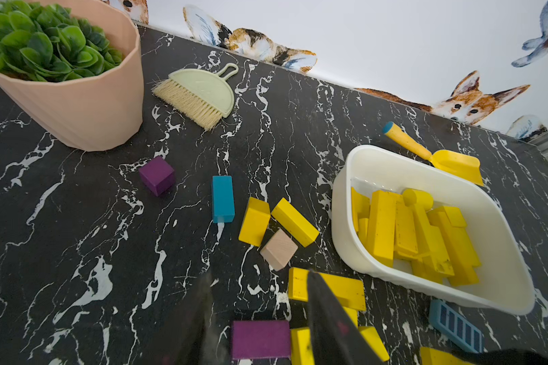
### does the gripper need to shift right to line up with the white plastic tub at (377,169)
Yes

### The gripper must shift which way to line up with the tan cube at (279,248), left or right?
Right, that's it.

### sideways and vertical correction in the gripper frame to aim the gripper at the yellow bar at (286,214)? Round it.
The gripper should go 3 centimeters to the right and 10 centimeters down.

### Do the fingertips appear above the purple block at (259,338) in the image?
Yes.

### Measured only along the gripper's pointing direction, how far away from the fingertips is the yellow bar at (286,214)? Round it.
I'd say 16 centimeters.

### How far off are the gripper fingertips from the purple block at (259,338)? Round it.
Something like 17 centimeters.

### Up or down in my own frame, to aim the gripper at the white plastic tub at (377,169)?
Move the gripper down.

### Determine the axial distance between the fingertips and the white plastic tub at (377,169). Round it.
About 24 centimeters.

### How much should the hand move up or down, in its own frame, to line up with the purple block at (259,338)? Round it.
Move 16 centimeters down.

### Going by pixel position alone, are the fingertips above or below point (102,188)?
The fingertips appear below point (102,188) in the photo.

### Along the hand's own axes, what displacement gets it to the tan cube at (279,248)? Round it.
Using the gripper's own axes, the move from the fingertips to the tan cube at (279,248) is 2 centimeters to the right, 12 centimeters down and 12 centimeters forward.

